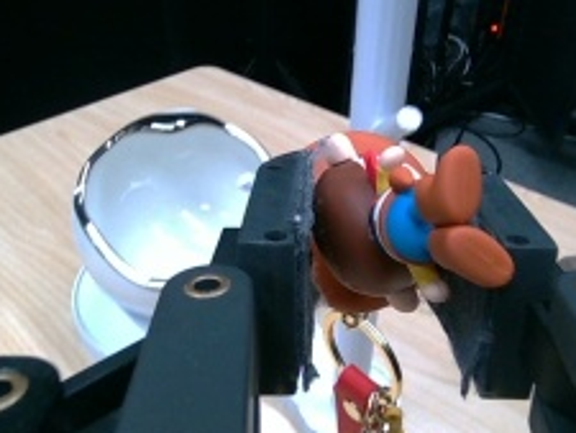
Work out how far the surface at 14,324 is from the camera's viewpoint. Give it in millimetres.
393 mm
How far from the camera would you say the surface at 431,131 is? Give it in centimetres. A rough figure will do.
183 cm
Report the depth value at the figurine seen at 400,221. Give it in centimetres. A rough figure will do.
9 cm
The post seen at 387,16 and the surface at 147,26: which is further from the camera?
The surface at 147,26
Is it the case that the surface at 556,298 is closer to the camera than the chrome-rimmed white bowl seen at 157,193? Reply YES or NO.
YES
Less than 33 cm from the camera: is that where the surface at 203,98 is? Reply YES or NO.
NO
